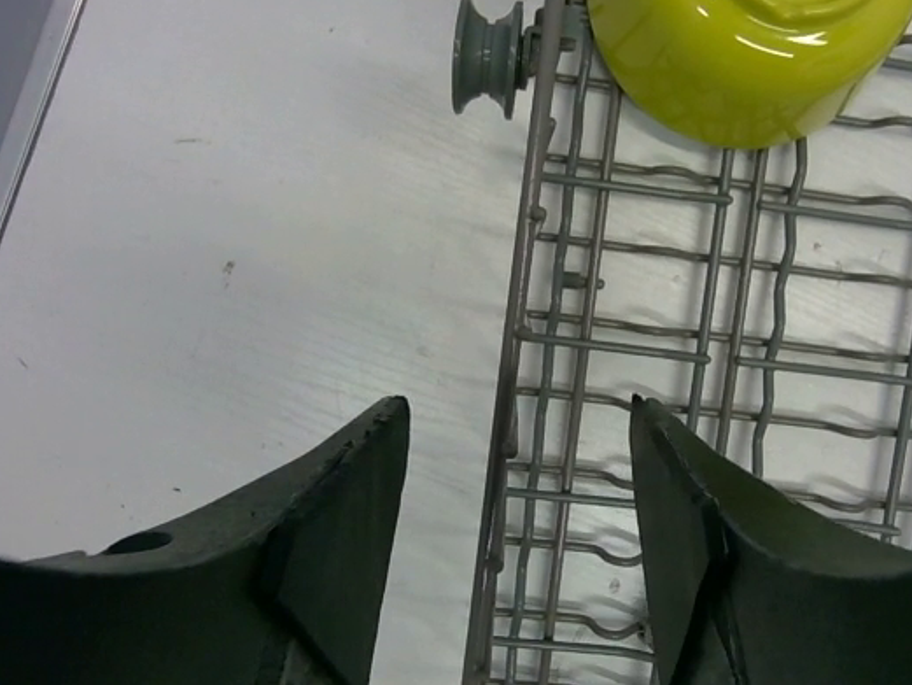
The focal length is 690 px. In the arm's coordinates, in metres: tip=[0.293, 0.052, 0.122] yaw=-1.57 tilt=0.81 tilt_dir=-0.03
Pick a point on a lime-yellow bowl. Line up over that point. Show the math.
Lime-yellow bowl: pixel (741, 20)
Spot straight below the gripper: (517, 390)
Error right in the picture ≈ 0.064 m
Error up in the picture ≈ 0.112 m
Picture right, in the arm's axes = (cos(yaw), sin(yaw)) = (cos(-1.57), sin(-1.57)) = (0.001, -1.000)
Picture up, in the arm's axes = (-sin(yaw), cos(yaw)) = (1.000, 0.001)
Move = error right × picture right + error up × picture up = 0.064 × (0.001, -1.000) + 0.112 × (1.000, 0.001) = (0.112, -0.064) m
New position = tip + move = (0.293, 0.052) + (0.112, -0.064) = (0.405, -0.012) m
Distance to move = √(0.112² + (-0.064)²) = 0.129 m
Lined up to begin with (within 0.02 m)? 0.129 ≥ 0.02, so no
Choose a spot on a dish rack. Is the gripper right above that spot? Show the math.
Dish rack: pixel (862, 367)
Spot straight below the gripper: (517, 390)
Error right in the picture ≈ 0.133 m
Error up in the picture ≈ 0.008 m
Picture right, in the arm's axes = (cos(yaw), sin(yaw)) = (cos(-1.57), sin(-1.57)) = (0.001, -1.000)
Picture up, in the arm's axes = (-sin(yaw), cos(yaw)) = (1.000, 0.001)
Move = error right × picture right + error up × picture up = 0.133 × (0.001, -1.000) + 0.008 × (1.000, 0.001) = (0.008, -0.133) m
New position = tip + move = (0.293, 0.052) + (0.008, -0.133) = (0.301, -0.081) m
Distance to move = √(0.008² + (-0.133)²) = 0.133 m
Lined up (within 0.02 m)? 0.133 ≥ 0.02, so no
